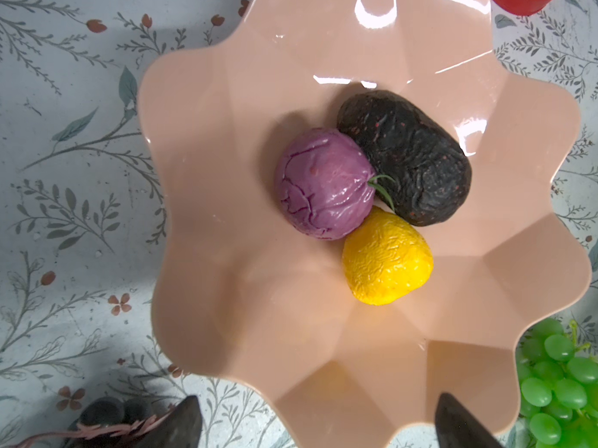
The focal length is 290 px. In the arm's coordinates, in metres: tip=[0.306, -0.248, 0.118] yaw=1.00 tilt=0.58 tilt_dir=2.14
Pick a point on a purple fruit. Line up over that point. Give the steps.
Purple fruit: at (323, 170)
Going straight down, the gripper lands at: (282, 353)
Offset right in the picture ≈ 0.017 m
Offset up in the picture ≈ 0.088 m
Picture right, in the arm's axes = (cos(yaw), sin(yaw)) = (cos(1.00), sin(1.00)) = (0.540, 0.841)
Picture up, in the arm's axes = (-sin(yaw), cos(yaw)) = (-0.841, 0.540)
Move = offset right × picture right + offset up × picture up = 0.017 × (0.540, 0.841) + 0.088 × (-0.841, 0.540) = (-0.065, 0.062) m
Target = tip + move = (0.306, -0.248) + (-0.065, 0.062) = (0.241, -0.186) m
Distance to move = √((-0.065)² + 0.062²) = 0.090 m
Lined up to begin with (within 0.02 m)? 0.090 ≥ 0.02, so no
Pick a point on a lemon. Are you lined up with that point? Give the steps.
Lemon: at (387, 252)
Going straight down, the gripper lands at: (282, 353)
Offset right in the picture ≈ 0.054 m
Offset up in the picture ≈ 0.050 m
Picture right, in the arm's axes = (cos(yaw), sin(yaw)) = (cos(1.00), sin(1.00)) = (0.540, 0.841)
Picture up, in the arm's axes = (-sin(yaw), cos(yaw)) = (-0.841, 0.540)
Move = offset right × picture right + offset up × picture up = 0.054 × (0.540, 0.841) + 0.050 × (-0.841, 0.540) = (-0.013, 0.072) m
Target = tip + move = (0.306, -0.248) + (-0.013, 0.072) = (0.293, -0.176) m
Distance to move = √((-0.013)² + 0.072²) = 0.073 m
Lined up (within 0.02 m)? 0.073 ≥ 0.02, so no
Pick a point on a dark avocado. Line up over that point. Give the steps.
Dark avocado: at (409, 148)
Going straight down, the gripper lands at: (282, 353)
Offset right in the picture ≈ 0.067 m
Offset up in the picture ≈ 0.103 m
Picture right, in the arm's axes = (cos(yaw), sin(yaw)) = (cos(1.00), sin(1.00)) = (0.540, 0.841)
Picture up, in the arm's axes = (-sin(yaw), cos(yaw)) = (-0.841, 0.540)
Move = offset right × picture right + offset up × picture up = 0.067 × (0.540, 0.841) + 0.103 × (-0.841, 0.540) = (-0.050, 0.112) m
Target = tip + move = (0.306, -0.248) + (-0.050, 0.112) = (0.256, -0.136) m
Distance to move = √((-0.050)² + 0.112²) = 0.123 m
Lined up to begin with (within 0.02 m)? 0.123 ≥ 0.02, so no
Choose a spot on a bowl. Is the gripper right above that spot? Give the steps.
Bowl: at (260, 319)
Going straight down, the gripper lands at: (282, 353)
Offset right in the picture ≈ -0.011 m
Offset up in the picture ≈ 0.017 m
Picture right, in the arm's axes = (cos(yaw), sin(yaw)) = (cos(1.00), sin(1.00)) = (0.540, 0.841)
Picture up, in the arm's axes = (-sin(yaw), cos(yaw)) = (-0.841, 0.540)
Move = offset right × picture right + offset up × picture up = -0.011 × (0.540, 0.841) + 0.017 × (-0.841, 0.540) = (-0.020, 0.000) m
Target = tip + move = (0.306, -0.248) + (-0.020, 0.000) = (0.286, -0.248) m
Distance to move = √((-0.020)² + 0.000²) = 0.02000 m
Lined up (within 0.02 m)? 0.02000 ≥ 0.02, so no
